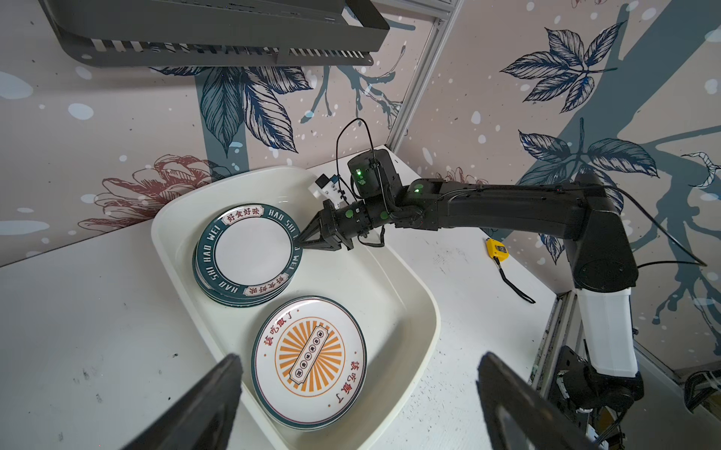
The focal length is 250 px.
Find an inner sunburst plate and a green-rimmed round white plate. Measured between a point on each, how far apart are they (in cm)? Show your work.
Inner sunburst plate: pixel (309, 349), depth ≈ 42.2 cm
Green-rimmed round white plate: pixel (249, 254), depth ≈ 48.9 cm
Offset across the image ≈ 19.1 cm
Depth offset = 48.9 - 42.2 = 6.7 cm
Distance = √(offset across the image² + depth offset²) = √(19.1² + 6.7²) = 20.2 cm
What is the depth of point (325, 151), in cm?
77.2
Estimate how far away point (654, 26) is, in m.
0.472
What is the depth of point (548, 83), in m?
0.608
